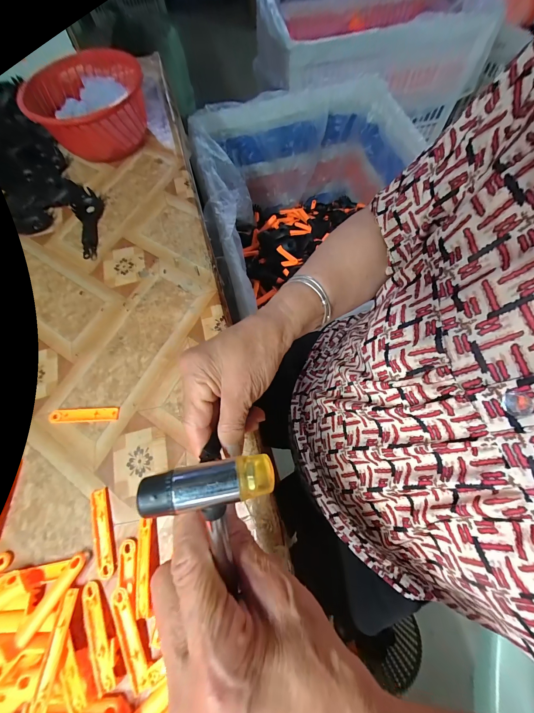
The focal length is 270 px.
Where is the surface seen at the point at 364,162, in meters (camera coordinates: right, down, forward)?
(0.381, -0.757, 1.047)

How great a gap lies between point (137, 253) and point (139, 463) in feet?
0.921

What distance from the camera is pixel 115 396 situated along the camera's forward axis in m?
0.308

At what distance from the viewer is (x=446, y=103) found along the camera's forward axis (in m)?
1.353

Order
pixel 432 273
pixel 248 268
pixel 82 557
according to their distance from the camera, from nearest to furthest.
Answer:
pixel 432 273
pixel 82 557
pixel 248 268

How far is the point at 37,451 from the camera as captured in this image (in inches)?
11.49

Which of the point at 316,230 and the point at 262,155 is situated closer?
the point at 316,230

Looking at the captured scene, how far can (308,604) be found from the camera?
0.142 metres

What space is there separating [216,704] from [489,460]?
0.175 metres

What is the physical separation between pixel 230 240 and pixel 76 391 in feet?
1.615

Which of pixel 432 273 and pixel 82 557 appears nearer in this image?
pixel 432 273

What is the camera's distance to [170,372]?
1.024ft

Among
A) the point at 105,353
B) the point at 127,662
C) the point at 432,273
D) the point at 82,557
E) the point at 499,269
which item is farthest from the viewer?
the point at 105,353

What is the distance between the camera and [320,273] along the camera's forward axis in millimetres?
262

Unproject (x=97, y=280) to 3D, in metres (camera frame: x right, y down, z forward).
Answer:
(-0.231, -0.104, 0.365)

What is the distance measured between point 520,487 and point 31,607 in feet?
1.273

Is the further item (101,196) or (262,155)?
(262,155)

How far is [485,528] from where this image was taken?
0.165m

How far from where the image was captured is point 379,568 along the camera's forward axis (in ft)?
1.048

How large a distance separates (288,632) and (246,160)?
50.43 inches

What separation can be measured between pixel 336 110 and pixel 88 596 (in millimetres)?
1433

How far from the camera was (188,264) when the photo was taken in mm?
369

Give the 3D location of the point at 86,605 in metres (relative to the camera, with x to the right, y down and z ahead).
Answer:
(-0.160, 0.221, 0.238)
